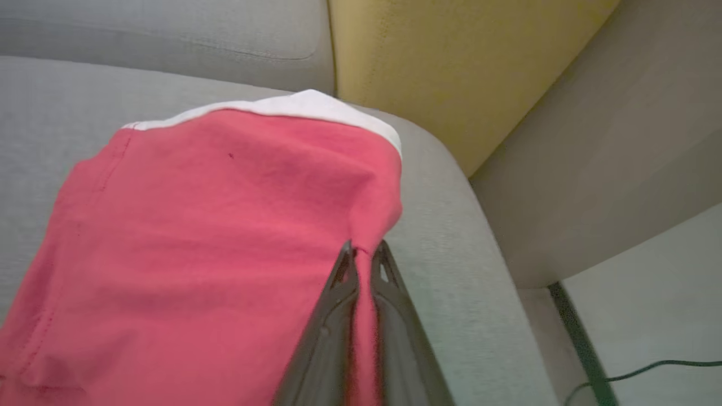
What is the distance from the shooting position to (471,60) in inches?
13.99

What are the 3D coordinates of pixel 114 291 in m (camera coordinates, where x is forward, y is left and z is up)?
(0.126, 0.115, -0.031)

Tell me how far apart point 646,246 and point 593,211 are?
0.27m

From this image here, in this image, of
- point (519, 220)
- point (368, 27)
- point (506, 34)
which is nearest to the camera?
point (506, 34)

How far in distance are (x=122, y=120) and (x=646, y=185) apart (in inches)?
22.76

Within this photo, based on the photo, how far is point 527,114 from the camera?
0.49 m

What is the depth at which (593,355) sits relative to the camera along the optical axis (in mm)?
625

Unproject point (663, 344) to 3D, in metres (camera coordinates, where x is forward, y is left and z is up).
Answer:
(0.498, -0.578, -0.228)

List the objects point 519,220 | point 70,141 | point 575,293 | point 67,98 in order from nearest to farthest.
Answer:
point 70,141
point 67,98
point 519,220
point 575,293

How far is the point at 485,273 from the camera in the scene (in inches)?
9.64

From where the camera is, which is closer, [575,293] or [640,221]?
[640,221]

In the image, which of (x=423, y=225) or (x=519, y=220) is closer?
(x=423, y=225)

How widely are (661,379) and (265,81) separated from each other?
87.5cm

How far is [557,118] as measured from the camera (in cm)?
44.0

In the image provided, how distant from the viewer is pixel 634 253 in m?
0.54

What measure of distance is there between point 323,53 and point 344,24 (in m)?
0.06

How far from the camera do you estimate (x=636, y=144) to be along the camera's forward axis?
1.132 feet

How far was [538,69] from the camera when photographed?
377 mm

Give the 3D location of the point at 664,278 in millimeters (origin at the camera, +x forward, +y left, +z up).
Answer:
(501, -578, -102)

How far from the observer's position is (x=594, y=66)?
386 mm

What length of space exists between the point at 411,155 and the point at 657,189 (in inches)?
13.47

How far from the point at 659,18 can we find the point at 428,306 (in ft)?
1.52

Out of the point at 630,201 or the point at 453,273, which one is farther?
the point at 630,201
